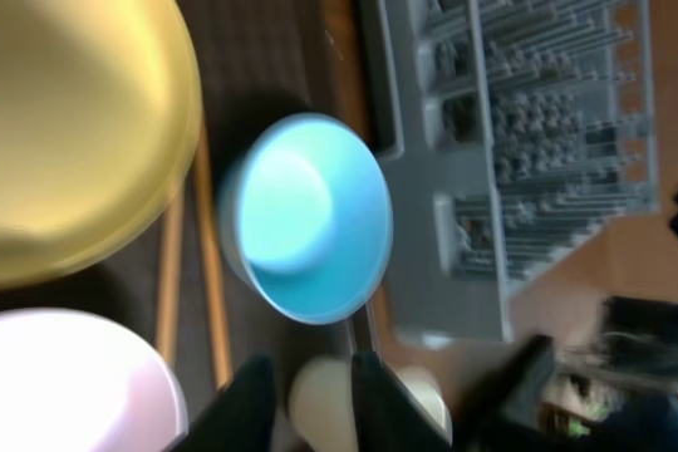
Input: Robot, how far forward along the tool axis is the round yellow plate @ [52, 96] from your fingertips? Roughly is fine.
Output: 0.13 metres
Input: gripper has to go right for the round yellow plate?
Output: no
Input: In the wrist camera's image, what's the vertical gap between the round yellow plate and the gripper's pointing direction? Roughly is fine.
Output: up by 0.04 metres
